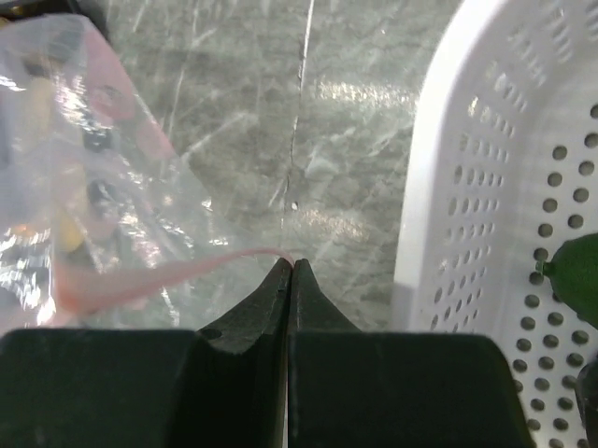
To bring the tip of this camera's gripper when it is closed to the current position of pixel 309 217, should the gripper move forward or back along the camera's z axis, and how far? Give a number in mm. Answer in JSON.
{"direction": "forward", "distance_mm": 103}

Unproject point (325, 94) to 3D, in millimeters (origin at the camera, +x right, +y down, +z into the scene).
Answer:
(12, -80, 230)

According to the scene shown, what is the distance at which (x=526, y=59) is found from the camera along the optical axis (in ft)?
0.400

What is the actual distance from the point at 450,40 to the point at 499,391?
4.08 inches

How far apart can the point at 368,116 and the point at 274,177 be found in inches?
3.25

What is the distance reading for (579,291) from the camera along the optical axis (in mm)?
136

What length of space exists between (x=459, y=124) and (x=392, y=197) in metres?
0.101

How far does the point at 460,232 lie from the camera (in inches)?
5.46

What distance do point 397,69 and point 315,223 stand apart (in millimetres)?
108

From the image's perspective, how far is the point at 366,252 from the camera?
0.761 ft

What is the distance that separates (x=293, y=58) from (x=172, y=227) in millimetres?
171

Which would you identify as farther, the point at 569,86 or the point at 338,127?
the point at 338,127

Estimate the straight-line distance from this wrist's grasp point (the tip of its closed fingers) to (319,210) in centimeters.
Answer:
10.2

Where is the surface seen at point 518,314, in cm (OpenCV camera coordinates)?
(10.6, 4.6, 18.2)

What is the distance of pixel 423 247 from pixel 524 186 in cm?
8.5

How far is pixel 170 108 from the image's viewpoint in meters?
0.317

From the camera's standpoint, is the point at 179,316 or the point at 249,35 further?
the point at 179,316

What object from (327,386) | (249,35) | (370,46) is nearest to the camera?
(327,386)

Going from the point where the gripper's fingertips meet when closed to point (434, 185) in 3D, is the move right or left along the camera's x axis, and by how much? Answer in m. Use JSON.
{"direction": "right", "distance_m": 0.046}

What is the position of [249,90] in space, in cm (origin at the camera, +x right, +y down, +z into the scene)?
(-4.1, -9.5, 26.4)

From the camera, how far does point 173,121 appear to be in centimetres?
31.8

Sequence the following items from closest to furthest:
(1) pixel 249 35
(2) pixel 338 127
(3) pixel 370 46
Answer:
(3) pixel 370 46
(2) pixel 338 127
(1) pixel 249 35

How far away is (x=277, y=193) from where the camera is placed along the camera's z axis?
0.869 feet

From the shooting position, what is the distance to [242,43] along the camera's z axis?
26.1 cm

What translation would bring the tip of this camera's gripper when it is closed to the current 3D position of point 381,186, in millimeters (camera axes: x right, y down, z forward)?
(50, -40, 70)

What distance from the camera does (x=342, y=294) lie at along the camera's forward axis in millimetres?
248
